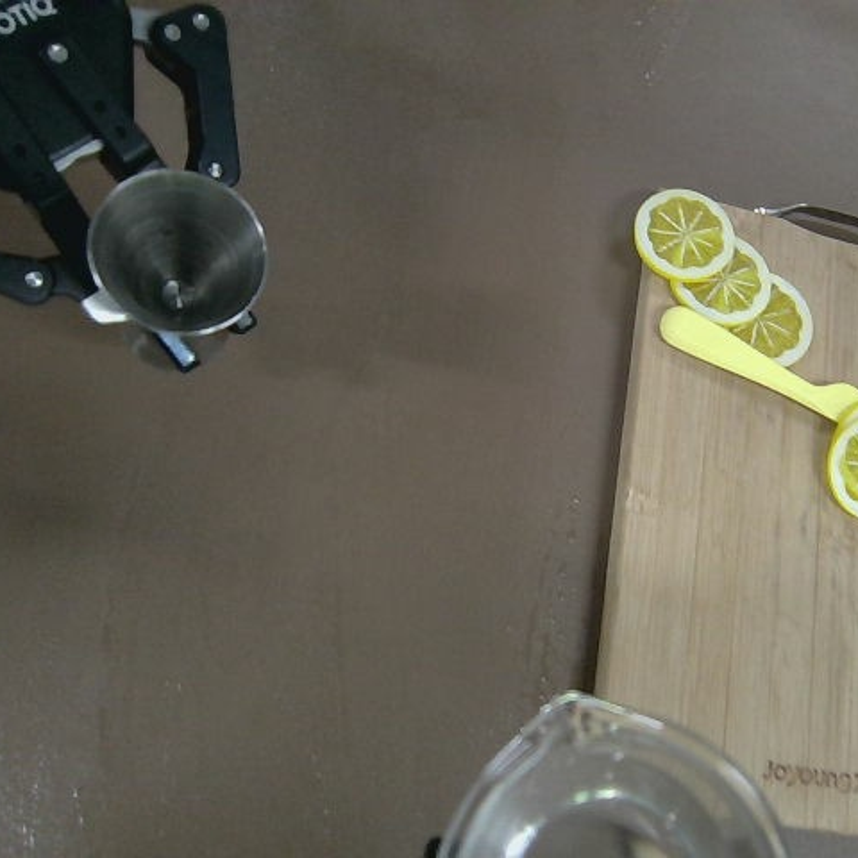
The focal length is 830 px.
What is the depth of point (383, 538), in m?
0.411
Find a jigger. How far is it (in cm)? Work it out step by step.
Position in the image: (174, 252)
Edge pixels: (177, 170), (177, 333)
Apparent size = 333 − 170 = 163 px
Actual size ≈ 4.7 cm
Depth = focal length × actual size ÷ apparent size = 830 × 4.7 ÷ 163 = 23.9 cm
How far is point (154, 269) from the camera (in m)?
0.261
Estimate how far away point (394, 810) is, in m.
0.380
